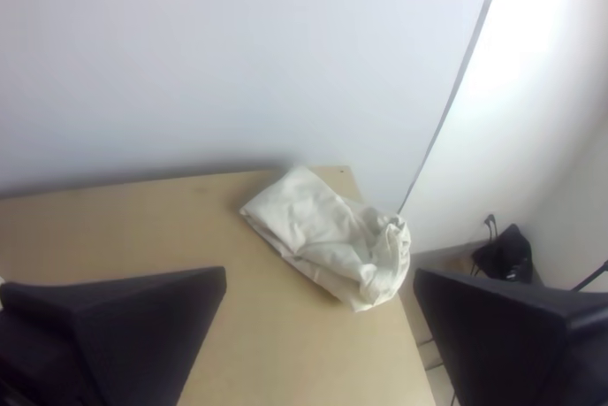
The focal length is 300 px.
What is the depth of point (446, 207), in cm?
112.8
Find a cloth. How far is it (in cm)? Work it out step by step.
Location: (340, 240)
Edges: (302, 273), (355, 201)
Span in pixels = sqrt((355 - 302)**2 + (273 - 201)**2) = 89 px
Actual span ~ 15.3 cm
Depth = focal length * actual span / span in pixels = 300 * 15.3 / 89 = 51.6 cm
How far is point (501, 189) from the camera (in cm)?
113.4
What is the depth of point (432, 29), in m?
0.557
